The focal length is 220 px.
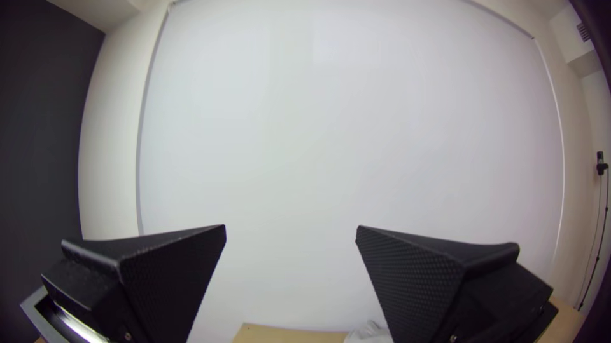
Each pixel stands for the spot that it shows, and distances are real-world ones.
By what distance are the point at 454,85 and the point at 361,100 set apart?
31.5 cm

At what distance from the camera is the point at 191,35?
60.9 cm

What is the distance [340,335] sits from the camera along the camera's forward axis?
0.497 meters

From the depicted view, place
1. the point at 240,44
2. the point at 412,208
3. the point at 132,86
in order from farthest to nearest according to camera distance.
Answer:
the point at 132,86 > the point at 240,44 > the point at 412,208

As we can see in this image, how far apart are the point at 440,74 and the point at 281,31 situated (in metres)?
0.490

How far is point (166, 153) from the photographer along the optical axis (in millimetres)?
608

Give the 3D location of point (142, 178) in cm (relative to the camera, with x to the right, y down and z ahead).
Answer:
(-50.6, 1.3, 62.2)

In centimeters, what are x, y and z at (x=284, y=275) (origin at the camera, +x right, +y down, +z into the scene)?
(-1.9, 27.5, 54.8)

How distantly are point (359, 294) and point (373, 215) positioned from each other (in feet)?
0.751

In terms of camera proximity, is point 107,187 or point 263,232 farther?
point 107,187

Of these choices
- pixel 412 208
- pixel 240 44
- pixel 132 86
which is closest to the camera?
pixel 412 208

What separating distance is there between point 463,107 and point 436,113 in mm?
108

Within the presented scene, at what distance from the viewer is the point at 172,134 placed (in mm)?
606

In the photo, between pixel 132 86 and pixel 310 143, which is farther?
pixel 132 86

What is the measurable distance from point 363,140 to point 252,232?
0.373 metres

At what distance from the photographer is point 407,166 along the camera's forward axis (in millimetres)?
514

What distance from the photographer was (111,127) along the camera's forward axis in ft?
2.171

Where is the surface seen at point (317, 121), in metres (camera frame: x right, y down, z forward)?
(0.066, -0.134, 0.546)

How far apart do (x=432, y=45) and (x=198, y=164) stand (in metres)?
0.799

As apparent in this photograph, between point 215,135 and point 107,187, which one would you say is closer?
point 215,135

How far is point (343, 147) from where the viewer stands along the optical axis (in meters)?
0.537

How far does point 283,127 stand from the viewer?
558mm

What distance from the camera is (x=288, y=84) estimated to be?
1.827 ft
